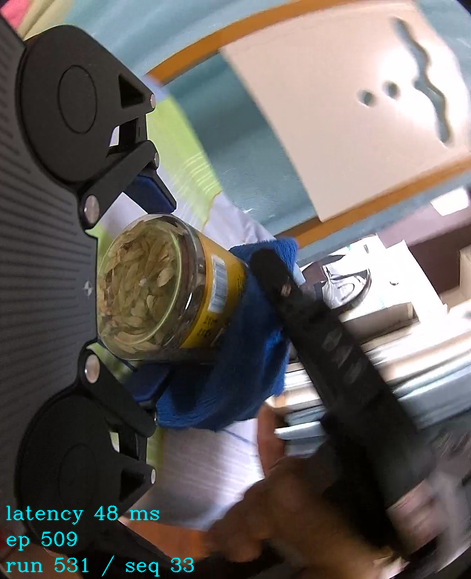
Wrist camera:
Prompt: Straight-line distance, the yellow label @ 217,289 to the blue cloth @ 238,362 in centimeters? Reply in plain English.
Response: Taking depth into account, the yellow label @ 217,289 and the blue cloth @ 238,362 are 4.3 cm apart.

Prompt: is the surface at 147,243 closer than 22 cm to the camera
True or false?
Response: true

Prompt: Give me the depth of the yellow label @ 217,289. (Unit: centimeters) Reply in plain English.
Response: The distance between the camera and the yellow label @ 217,289 comes out to 13.1 cm.

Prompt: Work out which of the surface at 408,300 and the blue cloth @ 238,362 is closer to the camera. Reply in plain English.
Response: Between the surface at 408,300 and the blue cloth @ 238,362, the lens is nearest to the blue cloth @ 238,362.

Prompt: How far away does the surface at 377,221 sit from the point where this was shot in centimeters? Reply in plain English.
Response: Relative to the camera, the surface at 377,221 sits at a depth of 54.0 cm.

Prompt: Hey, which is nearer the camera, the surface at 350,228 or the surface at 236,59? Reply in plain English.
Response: Checking the surface at 350,228 against the surface at 236,59, the one with less depth is the surface at 236,59.

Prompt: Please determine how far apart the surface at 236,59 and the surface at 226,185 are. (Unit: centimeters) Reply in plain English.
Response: The estimated distance from the surface at 226,185 to the surface at 236,59 is 25.8 cm.

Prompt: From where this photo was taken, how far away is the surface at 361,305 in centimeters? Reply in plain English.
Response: The depth of the surface at 361,305 is 130.1 cm.

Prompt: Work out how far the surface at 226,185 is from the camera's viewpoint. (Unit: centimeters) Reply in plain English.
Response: Seen from the camera, the surface at 226,185 lies at a depth of 50.5 cm.

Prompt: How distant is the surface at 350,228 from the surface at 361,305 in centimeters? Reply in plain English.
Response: Between the surface at 361,305 and the surface at 350,228, the distance is 86.6 cm.

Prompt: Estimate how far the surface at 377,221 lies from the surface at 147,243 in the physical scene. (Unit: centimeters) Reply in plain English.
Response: The distance separating the surface at 147,243 and the surface at 377,221 is roughly 57.1 cm.

